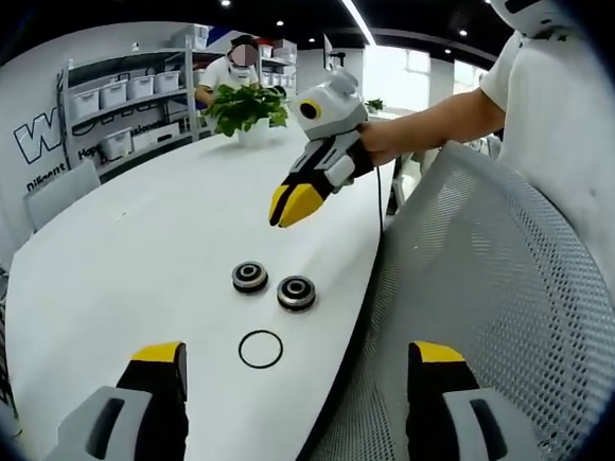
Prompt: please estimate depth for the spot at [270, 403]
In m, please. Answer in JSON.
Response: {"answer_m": 0.15}

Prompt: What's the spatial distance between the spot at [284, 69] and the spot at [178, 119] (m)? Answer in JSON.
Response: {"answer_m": 2.67}

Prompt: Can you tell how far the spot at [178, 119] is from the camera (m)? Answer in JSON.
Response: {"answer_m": 2.31}

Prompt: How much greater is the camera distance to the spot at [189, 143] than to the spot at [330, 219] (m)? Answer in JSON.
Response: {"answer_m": 2.12}

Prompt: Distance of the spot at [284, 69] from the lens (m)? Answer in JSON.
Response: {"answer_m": 3.78}

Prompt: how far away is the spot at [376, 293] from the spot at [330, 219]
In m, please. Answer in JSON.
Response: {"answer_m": 0.16}

